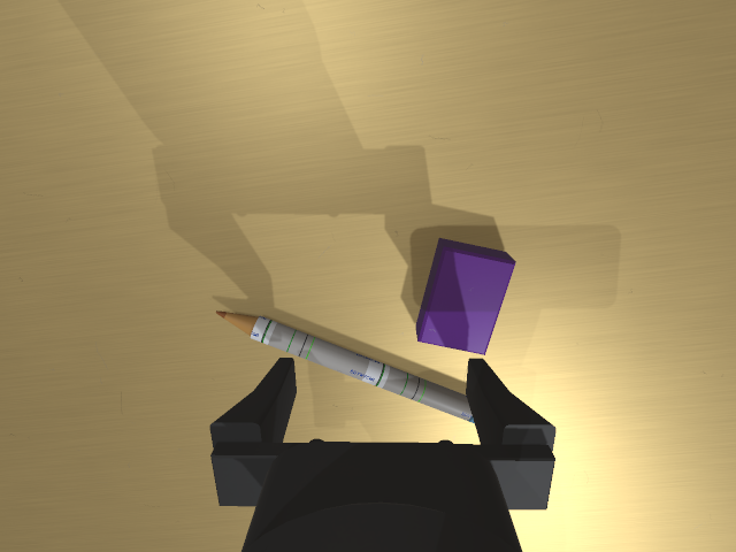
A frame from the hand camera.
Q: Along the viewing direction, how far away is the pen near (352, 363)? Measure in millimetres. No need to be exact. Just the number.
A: 183
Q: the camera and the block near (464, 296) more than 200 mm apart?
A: Nope.
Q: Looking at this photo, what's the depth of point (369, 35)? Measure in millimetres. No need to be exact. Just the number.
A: 151
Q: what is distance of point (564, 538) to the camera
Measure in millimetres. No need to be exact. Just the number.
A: 222
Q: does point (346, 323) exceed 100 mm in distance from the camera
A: Yep.
